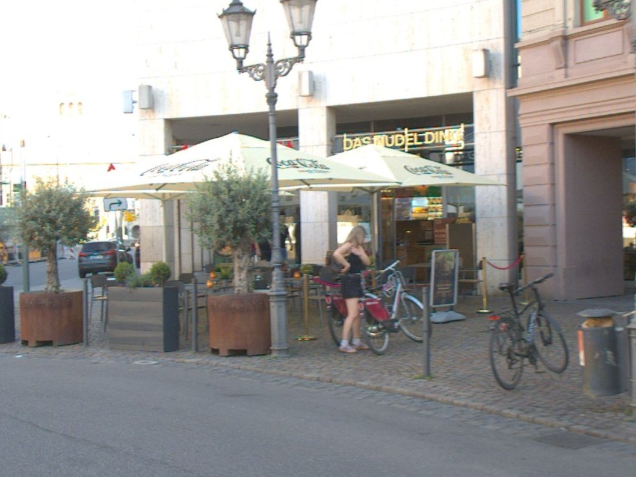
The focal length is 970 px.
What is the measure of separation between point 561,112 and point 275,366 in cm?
959

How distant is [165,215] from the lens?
24.5 meters

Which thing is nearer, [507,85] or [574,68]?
[574,68]

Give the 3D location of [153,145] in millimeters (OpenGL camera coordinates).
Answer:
(-4160, 2245, -24486)

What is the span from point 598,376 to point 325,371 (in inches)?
131

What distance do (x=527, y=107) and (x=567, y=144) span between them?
1141 millimetres

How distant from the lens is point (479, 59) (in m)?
20.2

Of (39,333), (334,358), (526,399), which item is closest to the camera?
(526,399)

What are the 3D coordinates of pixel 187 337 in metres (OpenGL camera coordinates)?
(-1.97, -1.42, -14.67)

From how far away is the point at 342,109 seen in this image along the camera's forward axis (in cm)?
2358

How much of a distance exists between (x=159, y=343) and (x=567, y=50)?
388 inches

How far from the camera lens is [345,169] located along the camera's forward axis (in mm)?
15571

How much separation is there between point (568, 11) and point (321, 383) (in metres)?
10.8

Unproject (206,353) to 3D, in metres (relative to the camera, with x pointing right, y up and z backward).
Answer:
(-1.45, -1.43, -12.68)

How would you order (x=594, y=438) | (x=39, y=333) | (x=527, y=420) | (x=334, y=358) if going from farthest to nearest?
(x=39, y=333)
(x=334, y=358)
(x=527, y=420)
(x=594, y=438)

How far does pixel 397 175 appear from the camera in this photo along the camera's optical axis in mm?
16625

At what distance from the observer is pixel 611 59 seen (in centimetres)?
1760

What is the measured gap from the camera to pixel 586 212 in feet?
62.8

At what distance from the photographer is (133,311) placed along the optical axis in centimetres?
1355

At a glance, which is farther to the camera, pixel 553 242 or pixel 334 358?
pixel 553 242

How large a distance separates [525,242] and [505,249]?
96 centimetres

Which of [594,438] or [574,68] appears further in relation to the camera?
[574,68]

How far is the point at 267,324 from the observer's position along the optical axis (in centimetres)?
1253
